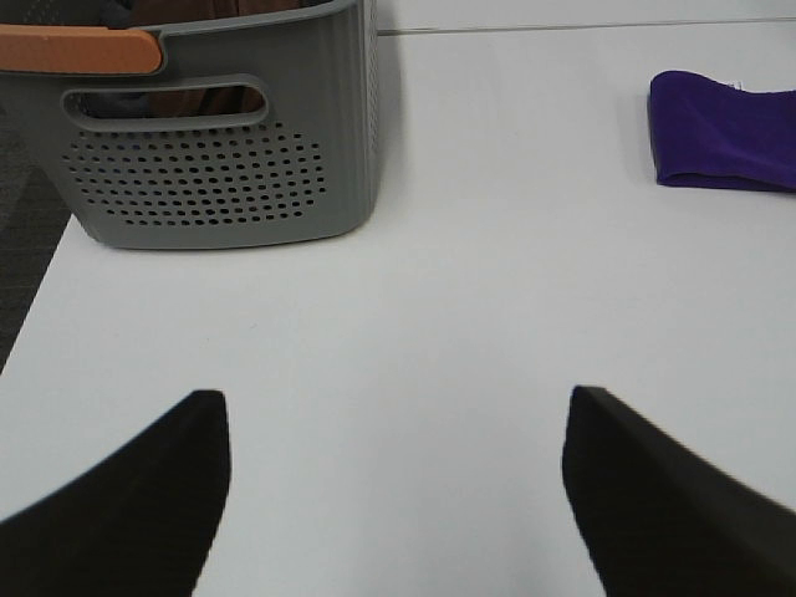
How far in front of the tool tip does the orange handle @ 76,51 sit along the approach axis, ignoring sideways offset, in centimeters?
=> 24.4 cm along the approach axis.
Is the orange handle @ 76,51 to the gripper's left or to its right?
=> Looks like left.
